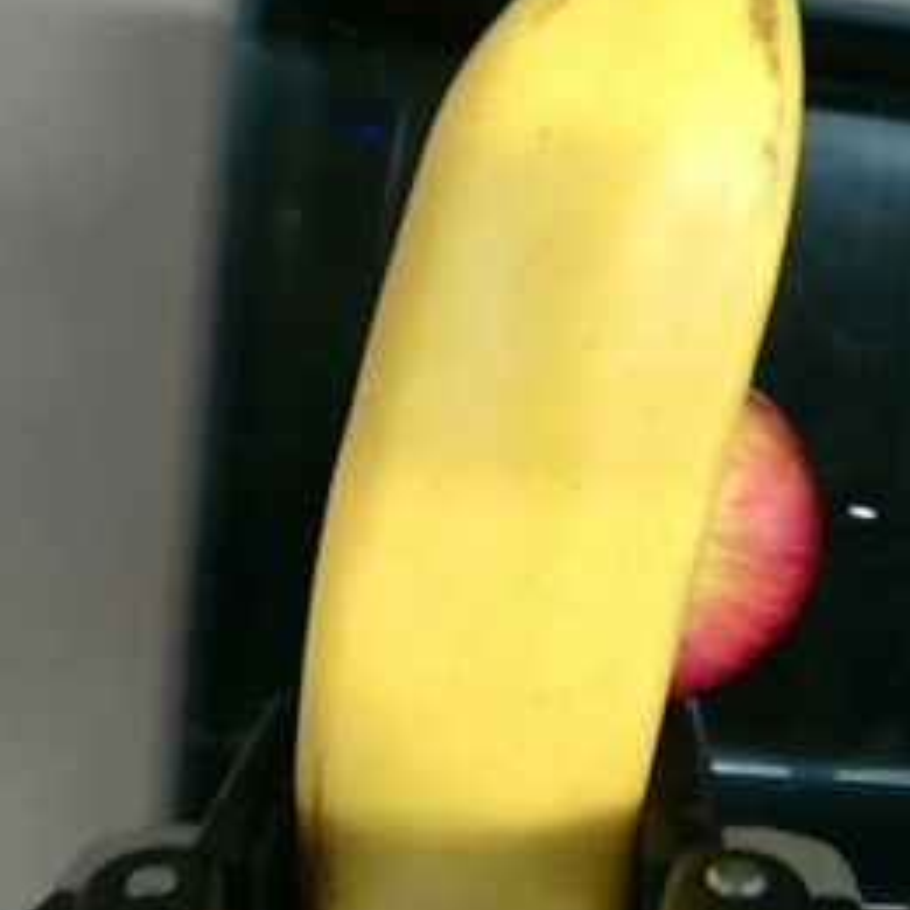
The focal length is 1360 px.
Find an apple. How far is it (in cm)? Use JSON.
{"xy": [757, 558], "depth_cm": 28.0}
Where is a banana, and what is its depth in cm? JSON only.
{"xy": [579, 278], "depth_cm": 11.8}
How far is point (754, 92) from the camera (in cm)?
11.9
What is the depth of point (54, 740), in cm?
33.4
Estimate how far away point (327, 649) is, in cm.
12.8
